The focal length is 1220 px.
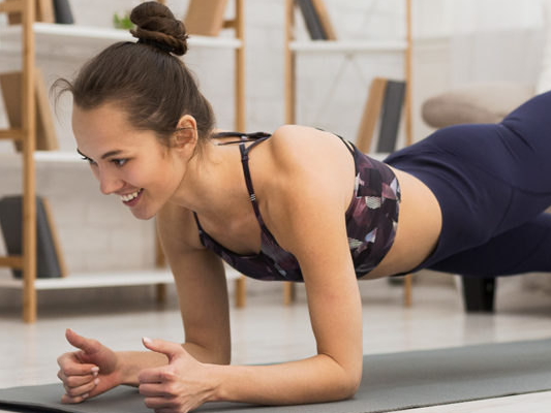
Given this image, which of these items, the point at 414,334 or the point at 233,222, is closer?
the point at 233,222

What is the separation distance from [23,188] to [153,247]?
68 cm

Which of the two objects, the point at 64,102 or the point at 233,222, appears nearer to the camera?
the point at 233,222

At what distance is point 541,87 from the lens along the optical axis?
3734mm

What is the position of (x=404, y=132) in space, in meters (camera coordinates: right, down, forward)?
(0.44, -0.25, 4.15)

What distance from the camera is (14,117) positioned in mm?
3444

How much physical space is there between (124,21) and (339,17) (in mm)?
1239

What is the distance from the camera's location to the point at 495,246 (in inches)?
91.1

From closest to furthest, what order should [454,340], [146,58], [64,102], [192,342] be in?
[146,58]
[192,342]
[454,340]
[64,102]

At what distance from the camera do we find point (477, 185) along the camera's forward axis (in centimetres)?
206

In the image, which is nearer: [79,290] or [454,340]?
[454,340]

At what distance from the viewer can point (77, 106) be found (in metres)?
1.58

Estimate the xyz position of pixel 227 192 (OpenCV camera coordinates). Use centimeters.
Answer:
(-7, -2, 172)

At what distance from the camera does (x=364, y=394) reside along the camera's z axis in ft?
6.02

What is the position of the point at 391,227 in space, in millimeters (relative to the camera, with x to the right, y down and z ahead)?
(178, 33, 1881)

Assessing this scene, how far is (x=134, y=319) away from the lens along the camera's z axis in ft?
11.1

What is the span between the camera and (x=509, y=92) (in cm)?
354

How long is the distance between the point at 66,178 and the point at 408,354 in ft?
5.60

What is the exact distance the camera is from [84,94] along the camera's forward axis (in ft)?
5.13

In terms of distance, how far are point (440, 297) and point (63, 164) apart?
1359 millimetres

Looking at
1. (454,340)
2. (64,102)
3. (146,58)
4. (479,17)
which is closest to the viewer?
(146,58)

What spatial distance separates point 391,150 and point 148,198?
2.54 m

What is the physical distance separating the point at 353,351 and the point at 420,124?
3.07 m
